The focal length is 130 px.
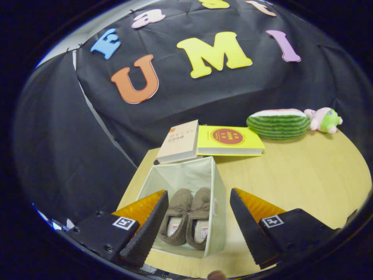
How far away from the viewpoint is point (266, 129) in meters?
0.437

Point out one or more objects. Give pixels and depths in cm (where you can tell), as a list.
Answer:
- open storage box (219,202)
- striped green watermelon-slice plush (279,125): 38.5 cm
- small pink-and-green soft toy (324,120)
- beige book (178,142): 53.0 cm

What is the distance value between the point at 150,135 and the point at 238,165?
0.609 metres

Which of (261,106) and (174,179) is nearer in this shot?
(174,179)

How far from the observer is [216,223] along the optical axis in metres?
0.166

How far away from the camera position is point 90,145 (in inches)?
27.39

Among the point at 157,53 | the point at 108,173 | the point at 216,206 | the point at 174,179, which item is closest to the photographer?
the point at 216,206

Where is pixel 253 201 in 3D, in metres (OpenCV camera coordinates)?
(0.066, 0.072, 0.097)

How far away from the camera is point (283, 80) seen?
47.8 centimetres

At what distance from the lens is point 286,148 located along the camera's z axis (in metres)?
0.388

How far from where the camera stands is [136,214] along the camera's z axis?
0.086m

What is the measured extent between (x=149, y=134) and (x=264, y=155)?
700mm

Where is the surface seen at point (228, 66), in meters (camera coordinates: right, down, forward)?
(0.213, -0.457, 0.531)

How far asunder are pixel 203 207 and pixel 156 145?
2.156ft

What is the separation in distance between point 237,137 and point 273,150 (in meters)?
0.166

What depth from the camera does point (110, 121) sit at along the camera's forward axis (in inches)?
32.69

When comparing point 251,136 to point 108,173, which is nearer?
point 251,136

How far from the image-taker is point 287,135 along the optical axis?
15.12 inches
